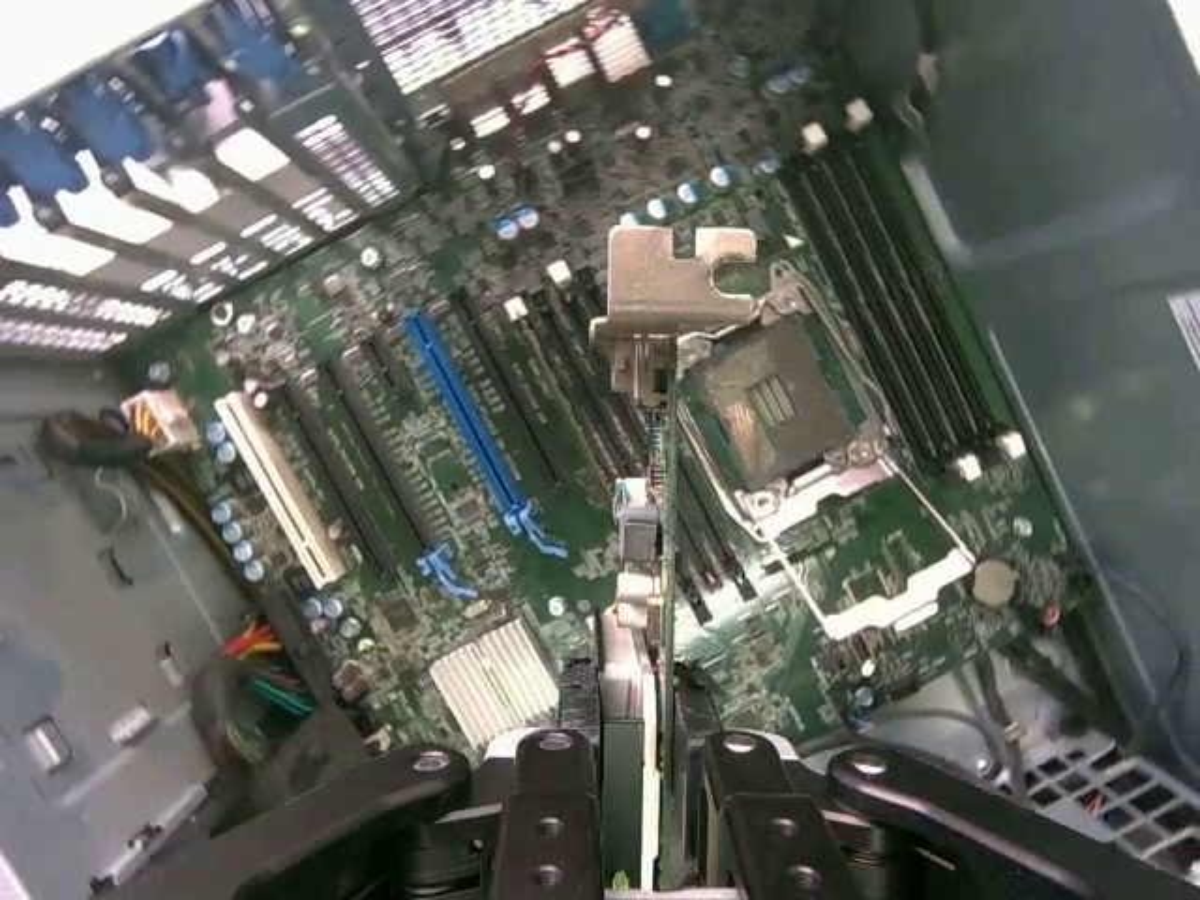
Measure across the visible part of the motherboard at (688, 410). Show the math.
Physical size ≈ 30.9 cm
Edge pixels: (291, 612), (949, 279)
Apparent size = √((949 - 291)² + (612 - 279)²) = 737 px
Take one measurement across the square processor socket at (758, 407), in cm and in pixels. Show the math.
Physical size ≈ 4.8 cm
Edge pixels: (721, 425), (824, 375)
Apparent size = √((824 - 721)² + (425 - 375)²) = 114 px
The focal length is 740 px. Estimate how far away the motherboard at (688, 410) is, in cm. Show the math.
Distance = focal length × physical size / apparent size = 740 × 30.9 / 737 = 31.0 cm
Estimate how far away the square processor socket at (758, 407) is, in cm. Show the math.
Distance = focal length × physical size / apparent size = 740 × 4.8 / 114 = 31.2 cm
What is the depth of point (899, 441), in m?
0.310
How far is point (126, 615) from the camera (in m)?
0.246
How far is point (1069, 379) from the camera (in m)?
0.270
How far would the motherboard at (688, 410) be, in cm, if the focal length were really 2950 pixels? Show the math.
Distance = focal length × physical size / apparent size = 2950 × 30.9 / 737 = 123.7 cm
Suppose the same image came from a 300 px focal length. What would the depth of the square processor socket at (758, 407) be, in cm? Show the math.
Distance = focal length × physical size / apparent size = 300 × 4.8 / 114 = 12.6 cm
